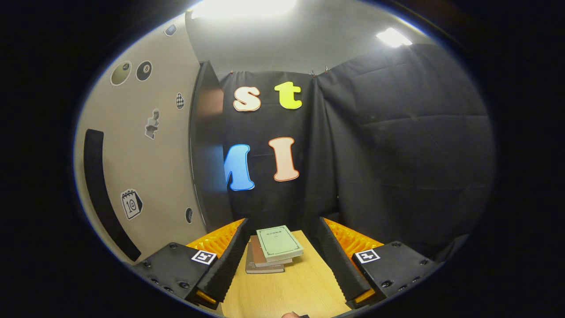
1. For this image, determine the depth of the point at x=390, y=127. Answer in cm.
It's roughly 55.7 centimetres from the lens.
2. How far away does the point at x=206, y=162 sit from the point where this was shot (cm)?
39.7 centimetres.
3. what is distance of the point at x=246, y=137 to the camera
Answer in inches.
I'd say 31.6 inches.
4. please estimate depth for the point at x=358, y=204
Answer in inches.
The camera is 28.7 inches from the point at x=358, y=204.
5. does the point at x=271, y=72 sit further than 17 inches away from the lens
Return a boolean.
True
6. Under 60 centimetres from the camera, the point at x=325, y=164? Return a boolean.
False
